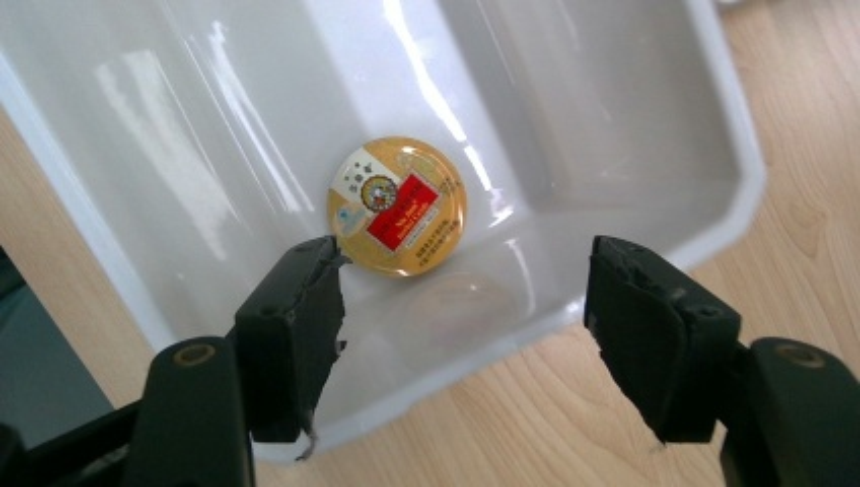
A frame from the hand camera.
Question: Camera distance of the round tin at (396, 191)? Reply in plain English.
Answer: Along the camera's viewing axis, the round tin at (396, 191) is 22.6cm out.

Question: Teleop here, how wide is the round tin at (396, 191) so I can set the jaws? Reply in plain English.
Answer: The real width of the round tin at (396, 191) is roughly 7.0cm.

